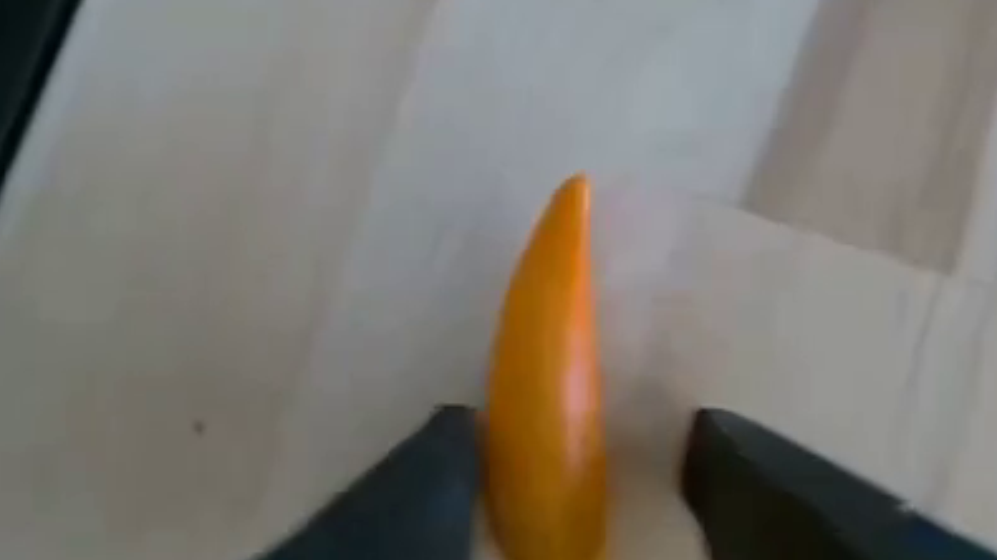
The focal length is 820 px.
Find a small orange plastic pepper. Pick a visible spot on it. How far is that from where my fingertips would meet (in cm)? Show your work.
Where the fingertips would meet: at (605, 442), depth ~ 10.9 cm
Small orange plastic pepper: at (548, 414), depth ~ 8.9 cm
Forward = object depth - fingertip depth = 8.9 - 10.9 = -2.0 cm
Right of the fingertips ~ -0.8 cm
Down from the fingertips ~ -0.6 cm
Total distance = sqrt(forward**2 + right**2 + down**2) = sqrt((-2.0)**2 + (-0.8)**2 + (-0.6)**2) = 2.2 cm
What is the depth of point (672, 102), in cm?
10.8
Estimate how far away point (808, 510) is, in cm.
7.5
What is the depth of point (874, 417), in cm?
10.2
